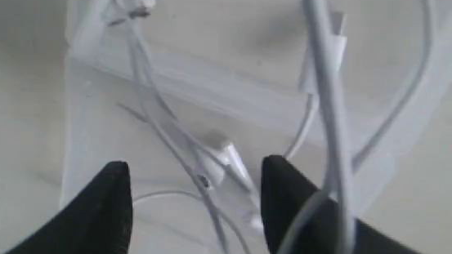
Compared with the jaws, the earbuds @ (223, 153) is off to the right.
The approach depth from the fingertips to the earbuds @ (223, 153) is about 1.6 inches.
